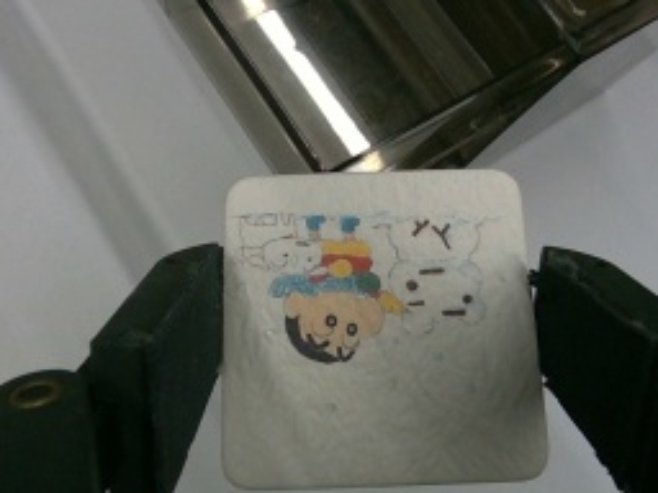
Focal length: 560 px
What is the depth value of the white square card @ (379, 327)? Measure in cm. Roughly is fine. 9 cm
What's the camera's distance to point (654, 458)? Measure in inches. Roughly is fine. 3 in
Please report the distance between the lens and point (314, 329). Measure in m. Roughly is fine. 0.09 m
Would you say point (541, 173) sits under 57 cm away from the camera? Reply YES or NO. YES
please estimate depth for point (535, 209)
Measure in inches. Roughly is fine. 10 in
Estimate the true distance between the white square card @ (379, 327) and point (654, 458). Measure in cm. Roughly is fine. 4 cm
